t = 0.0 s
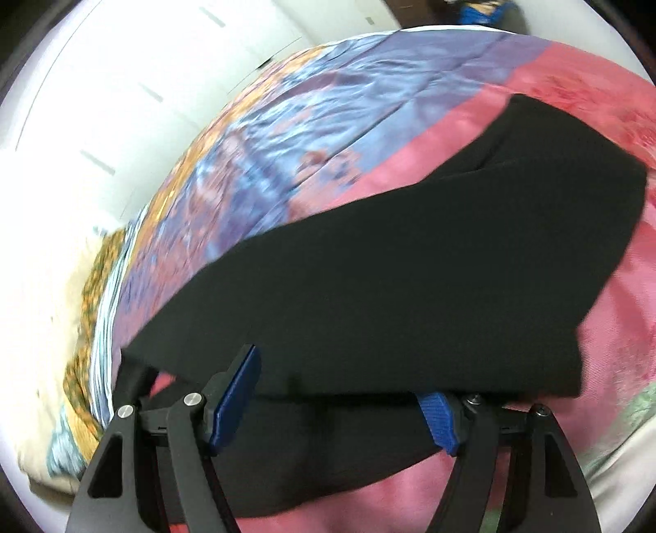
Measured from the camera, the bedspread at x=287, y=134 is 37.6 cm away.
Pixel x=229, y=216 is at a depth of 37.8 cm.
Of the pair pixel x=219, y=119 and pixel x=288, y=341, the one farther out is pixel x=219, y=119.
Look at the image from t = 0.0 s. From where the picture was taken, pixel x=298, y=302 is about 15.3 cm away.
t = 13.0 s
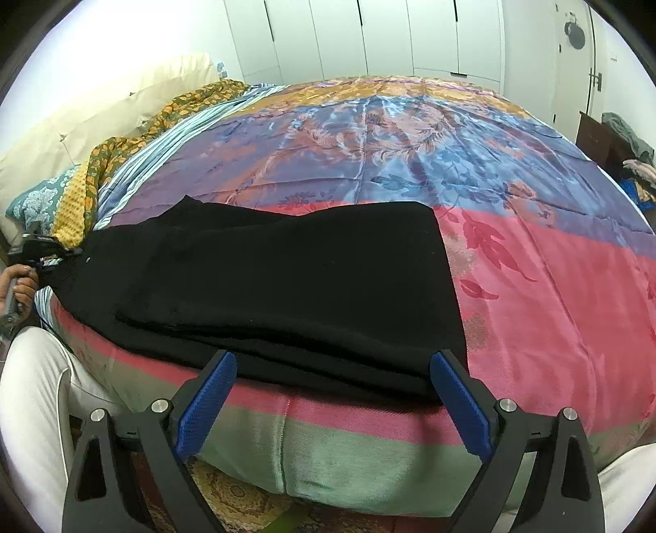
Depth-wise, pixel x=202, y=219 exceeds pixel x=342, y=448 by 16.1 cm.
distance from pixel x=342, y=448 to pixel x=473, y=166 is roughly 40.1 cm
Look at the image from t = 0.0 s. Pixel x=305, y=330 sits 14.1 cm from the camera.
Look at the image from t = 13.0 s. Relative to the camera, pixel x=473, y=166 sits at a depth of 31.8 cm.
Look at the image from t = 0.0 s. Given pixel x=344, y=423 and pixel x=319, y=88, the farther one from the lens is pixel x=319, y=88.
